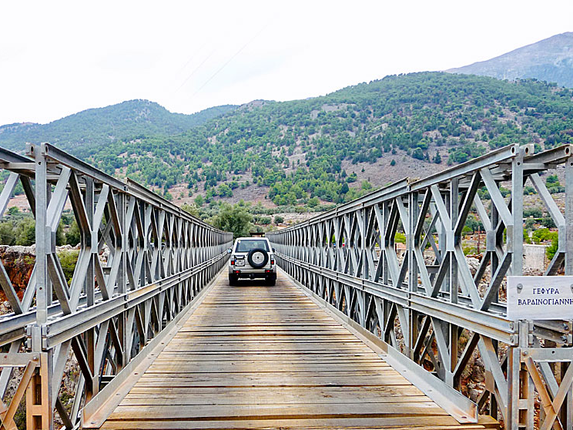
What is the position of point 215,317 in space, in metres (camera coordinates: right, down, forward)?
(-1.61, 2.32, 10.69)

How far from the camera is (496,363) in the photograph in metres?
4.21

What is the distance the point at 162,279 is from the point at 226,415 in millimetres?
3997

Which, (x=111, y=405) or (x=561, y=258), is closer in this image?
(x=561, y=258)

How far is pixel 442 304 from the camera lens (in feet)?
16.7

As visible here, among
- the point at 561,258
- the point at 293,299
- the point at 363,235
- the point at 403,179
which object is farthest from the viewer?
the point at 293,299

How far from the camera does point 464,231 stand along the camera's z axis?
52.8 m

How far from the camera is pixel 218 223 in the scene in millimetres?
47956

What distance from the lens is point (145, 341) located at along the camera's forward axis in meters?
6.96

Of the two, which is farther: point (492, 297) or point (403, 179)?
point (403, 179)

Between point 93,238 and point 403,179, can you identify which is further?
point 403,179

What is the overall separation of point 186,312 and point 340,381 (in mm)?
5986

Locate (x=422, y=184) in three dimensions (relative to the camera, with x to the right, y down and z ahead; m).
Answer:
(1.62, -0.36, 5.67)

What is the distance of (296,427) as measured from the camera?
449 cm

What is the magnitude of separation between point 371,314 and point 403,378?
8.05 ft

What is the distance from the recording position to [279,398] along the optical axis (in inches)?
206

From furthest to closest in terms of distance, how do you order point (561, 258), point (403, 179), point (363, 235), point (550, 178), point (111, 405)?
point (550, 178) > point (363, 235) > point (403, 179) > point (111, 405) > point (561, 258)

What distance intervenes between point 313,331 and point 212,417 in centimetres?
467

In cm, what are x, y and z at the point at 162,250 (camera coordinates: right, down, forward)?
(-236, 68, 900)

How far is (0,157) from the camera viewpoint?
3714mm

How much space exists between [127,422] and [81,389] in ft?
2.13

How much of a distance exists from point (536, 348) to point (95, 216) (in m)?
4.18

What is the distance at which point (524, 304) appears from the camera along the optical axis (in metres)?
3.83
